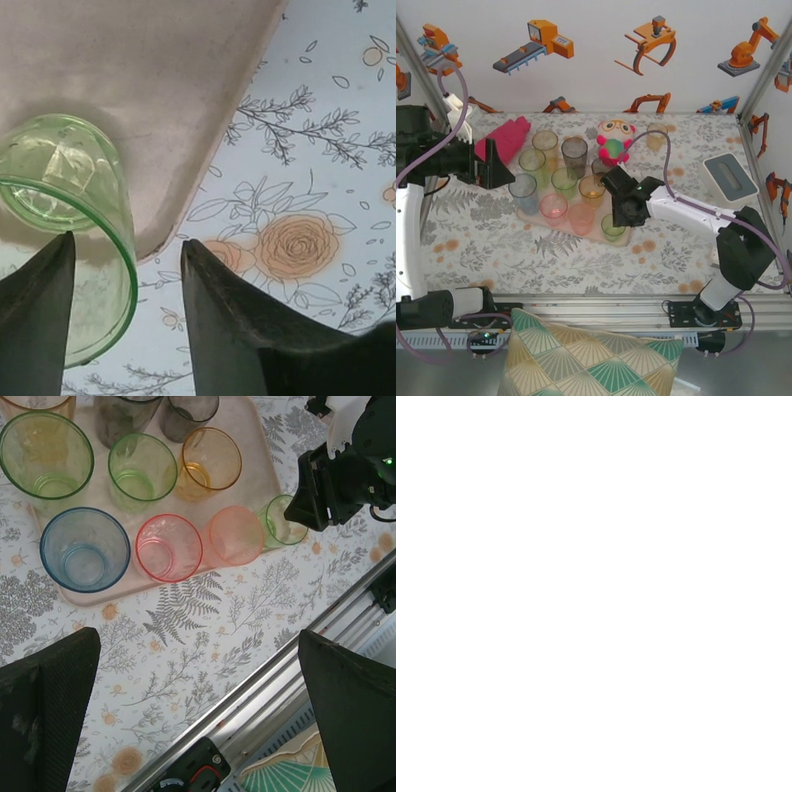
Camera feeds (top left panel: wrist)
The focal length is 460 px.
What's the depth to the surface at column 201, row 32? 173 mm
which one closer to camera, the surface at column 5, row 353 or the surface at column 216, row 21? the surface at column 5, row 353
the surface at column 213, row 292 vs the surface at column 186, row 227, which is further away the surface at column 186, row 227
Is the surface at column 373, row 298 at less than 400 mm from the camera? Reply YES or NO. YES
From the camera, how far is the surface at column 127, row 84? 180 mm
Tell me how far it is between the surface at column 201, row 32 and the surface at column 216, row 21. 7 mm
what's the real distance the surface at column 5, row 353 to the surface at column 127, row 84 133 mm
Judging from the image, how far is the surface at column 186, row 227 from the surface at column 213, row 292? 122 mm
